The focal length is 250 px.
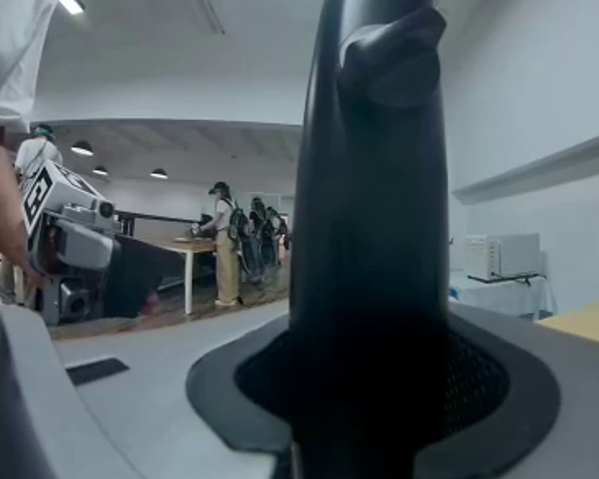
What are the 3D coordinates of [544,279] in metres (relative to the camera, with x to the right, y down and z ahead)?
(1.428, 0.348, 1.070)

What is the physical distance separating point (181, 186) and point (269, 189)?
83.61 inches

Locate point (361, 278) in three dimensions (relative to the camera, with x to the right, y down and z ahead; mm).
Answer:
(19, 12, 76)

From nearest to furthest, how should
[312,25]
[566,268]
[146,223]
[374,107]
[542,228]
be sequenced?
1. [374,107]
2. [566,268]
3. [542,228]
4. [312,25]
5. [146,223]

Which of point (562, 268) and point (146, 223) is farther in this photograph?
point (146, 223)

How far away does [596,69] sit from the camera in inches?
17.28

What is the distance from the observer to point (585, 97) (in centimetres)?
56.8

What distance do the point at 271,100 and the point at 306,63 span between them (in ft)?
2.13

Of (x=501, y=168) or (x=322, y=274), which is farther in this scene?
(x=501, y=168)

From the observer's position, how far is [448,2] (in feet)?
4.38

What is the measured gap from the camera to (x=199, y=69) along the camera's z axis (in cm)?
273.6

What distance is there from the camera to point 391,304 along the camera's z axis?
76 mm

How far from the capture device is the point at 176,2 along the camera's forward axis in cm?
215.2

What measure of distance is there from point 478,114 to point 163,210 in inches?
251.68

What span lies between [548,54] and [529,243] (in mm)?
1235

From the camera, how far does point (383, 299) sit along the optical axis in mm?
76

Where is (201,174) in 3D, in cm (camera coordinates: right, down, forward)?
(-229.3, -137.9, 566.1)

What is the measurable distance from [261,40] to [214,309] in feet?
11.13

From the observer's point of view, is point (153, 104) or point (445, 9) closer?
point (445, 9)

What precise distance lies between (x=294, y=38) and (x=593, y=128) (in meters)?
3.25

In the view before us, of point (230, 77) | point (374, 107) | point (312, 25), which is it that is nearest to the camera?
point (374, 107)

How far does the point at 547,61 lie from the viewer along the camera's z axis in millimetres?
738

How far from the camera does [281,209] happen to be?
552.5 centimetres
